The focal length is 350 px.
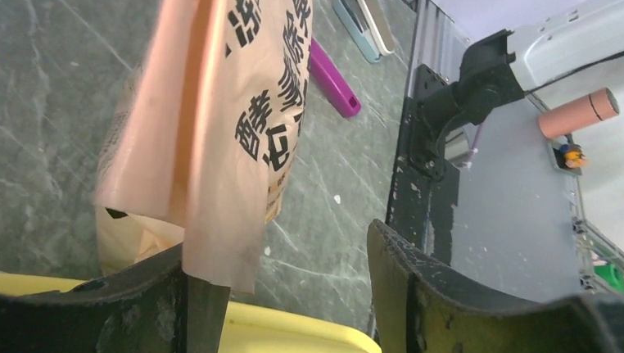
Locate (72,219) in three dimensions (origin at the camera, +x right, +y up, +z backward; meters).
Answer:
(-0.174, -0.032, -0.256)

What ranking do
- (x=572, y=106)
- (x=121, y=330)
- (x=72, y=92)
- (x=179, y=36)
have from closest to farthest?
(x=121, y=330) → (x=179, y=36) → (x=72, y=92) → (x=572, y=106)

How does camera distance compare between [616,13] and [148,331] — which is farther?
[616,13]

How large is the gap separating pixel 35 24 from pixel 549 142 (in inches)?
36.39

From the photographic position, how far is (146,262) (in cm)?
9.5

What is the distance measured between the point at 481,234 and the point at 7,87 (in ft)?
1.882

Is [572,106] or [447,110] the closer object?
[447,110]

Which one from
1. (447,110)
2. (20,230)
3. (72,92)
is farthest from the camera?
(447,110)

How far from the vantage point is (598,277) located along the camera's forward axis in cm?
69.2

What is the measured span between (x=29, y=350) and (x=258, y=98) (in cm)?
9.1

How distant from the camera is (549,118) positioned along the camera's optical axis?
2.599 ft

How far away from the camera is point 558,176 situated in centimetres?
76.7

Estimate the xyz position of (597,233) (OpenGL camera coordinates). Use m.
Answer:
(0.614, -0.122, -0.742)

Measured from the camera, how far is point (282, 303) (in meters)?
0.324

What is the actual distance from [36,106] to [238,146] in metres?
0.247

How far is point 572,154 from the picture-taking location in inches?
31.02

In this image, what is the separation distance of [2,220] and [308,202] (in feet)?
0.808

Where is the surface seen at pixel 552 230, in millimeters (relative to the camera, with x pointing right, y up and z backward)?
(466, -105, -671)

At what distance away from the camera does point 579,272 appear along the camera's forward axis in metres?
0.683

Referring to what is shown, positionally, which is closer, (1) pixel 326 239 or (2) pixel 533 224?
(1) pixel 326 239

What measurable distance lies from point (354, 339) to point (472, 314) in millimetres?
229

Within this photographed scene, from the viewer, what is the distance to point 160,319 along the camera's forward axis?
3.00 inches

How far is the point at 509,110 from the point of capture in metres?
0.729
